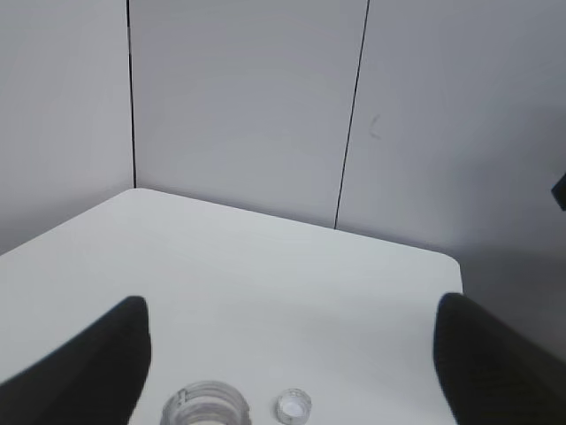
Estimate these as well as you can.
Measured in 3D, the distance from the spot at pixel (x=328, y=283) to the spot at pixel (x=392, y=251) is 139 mm.
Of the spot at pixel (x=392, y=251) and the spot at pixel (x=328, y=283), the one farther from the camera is the spot at pixel (x=392, y=251).
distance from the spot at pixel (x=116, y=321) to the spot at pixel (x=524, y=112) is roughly 559 mm
